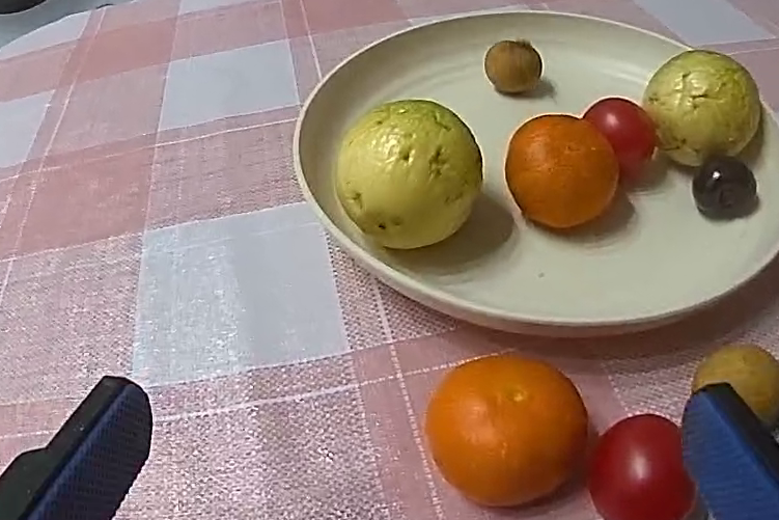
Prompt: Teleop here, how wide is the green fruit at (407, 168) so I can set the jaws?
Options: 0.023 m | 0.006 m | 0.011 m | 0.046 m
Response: 0.046 m

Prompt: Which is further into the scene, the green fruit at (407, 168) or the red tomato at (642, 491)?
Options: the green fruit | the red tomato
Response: the green fruit

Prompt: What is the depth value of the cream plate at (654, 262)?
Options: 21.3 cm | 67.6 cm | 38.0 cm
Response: 21.3 cm

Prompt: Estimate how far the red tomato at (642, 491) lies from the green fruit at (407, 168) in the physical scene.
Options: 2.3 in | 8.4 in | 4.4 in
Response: 4.4 in

